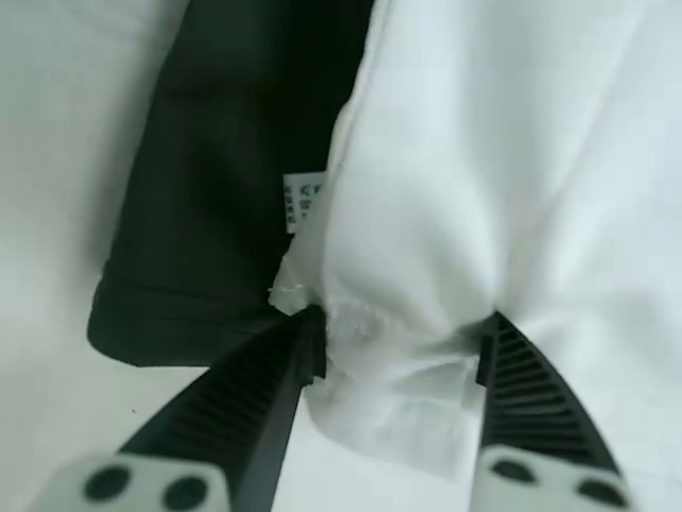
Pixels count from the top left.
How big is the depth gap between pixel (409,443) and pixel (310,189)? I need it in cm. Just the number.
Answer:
2.5
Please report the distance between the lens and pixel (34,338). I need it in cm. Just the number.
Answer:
12.4
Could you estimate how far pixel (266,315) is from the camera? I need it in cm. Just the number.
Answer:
13.1
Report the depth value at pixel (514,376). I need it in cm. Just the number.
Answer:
10.2
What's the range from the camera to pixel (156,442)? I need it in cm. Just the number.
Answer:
8.4
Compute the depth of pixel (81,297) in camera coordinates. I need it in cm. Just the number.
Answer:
12.3
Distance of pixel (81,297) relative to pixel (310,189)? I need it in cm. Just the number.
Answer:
6.4
